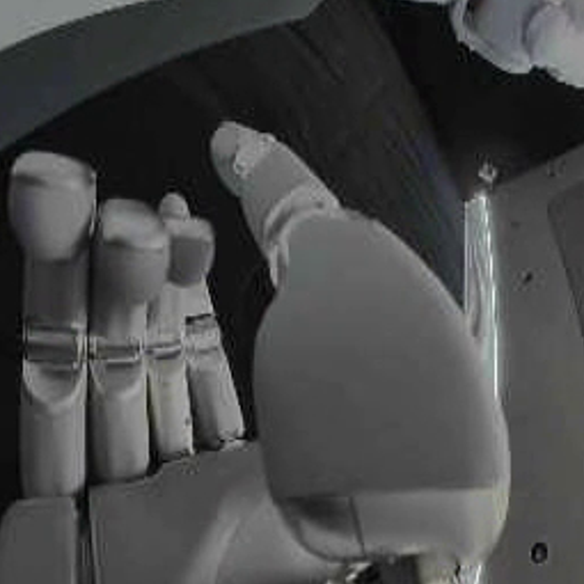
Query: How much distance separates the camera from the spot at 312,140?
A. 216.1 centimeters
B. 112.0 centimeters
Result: B
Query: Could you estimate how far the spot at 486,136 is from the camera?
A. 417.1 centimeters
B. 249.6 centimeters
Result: B
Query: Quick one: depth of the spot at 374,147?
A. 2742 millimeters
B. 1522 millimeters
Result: B
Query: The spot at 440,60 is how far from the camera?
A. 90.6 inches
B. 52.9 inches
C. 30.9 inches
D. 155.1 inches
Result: A
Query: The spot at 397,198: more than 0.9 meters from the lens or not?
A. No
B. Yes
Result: B
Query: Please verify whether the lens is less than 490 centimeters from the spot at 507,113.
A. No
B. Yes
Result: B
